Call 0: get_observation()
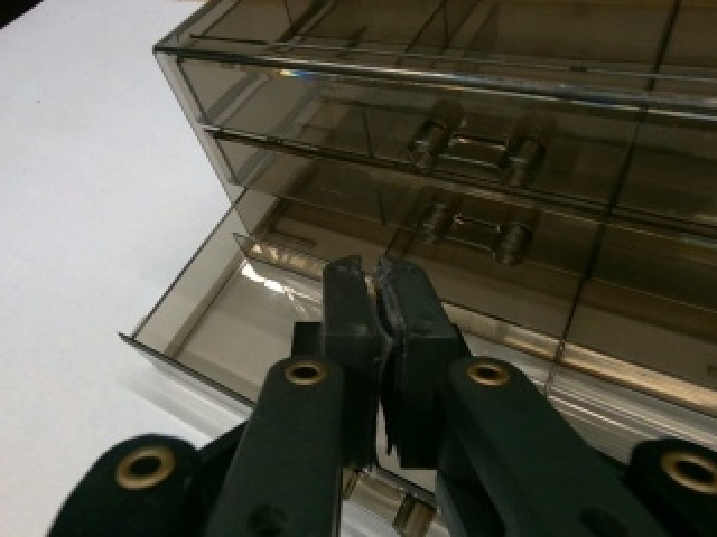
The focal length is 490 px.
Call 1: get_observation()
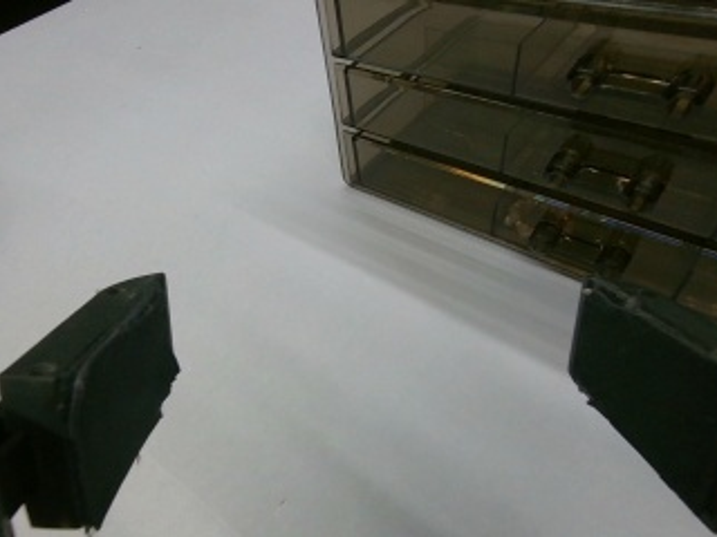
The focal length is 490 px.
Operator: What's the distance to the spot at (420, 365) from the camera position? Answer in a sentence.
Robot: Its depth is about 0.186 m.
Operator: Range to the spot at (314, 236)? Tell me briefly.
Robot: Roughly 0.235 m from the viewpoint.
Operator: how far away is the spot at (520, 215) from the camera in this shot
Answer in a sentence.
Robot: I'd estimate 0.201 m.
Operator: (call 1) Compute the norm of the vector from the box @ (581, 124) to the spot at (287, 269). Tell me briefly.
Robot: Estimated: 0.130 m.
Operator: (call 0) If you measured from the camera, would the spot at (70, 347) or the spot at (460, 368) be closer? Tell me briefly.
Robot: Going with the spot at (460, 368).
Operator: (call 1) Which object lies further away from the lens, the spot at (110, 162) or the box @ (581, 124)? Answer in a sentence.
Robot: The farther one is the spot at (110, 162).
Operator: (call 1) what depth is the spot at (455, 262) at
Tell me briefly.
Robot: 0.216 m from the camera.
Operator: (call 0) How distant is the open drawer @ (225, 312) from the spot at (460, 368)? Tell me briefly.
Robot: 0.167 m
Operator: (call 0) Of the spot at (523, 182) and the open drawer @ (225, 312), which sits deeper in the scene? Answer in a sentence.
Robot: That's the open drawer @ (225, 312).
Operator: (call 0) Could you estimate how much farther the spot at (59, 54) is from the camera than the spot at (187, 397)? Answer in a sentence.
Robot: The spot at (59, 54) is 0.228 m farther back.
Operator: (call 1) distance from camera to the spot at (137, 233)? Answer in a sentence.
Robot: I'd estimate 0.249 m.
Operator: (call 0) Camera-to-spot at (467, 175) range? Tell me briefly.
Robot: 0.148 m from the camera.
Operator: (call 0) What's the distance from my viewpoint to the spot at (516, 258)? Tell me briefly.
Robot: About 0.150 m.
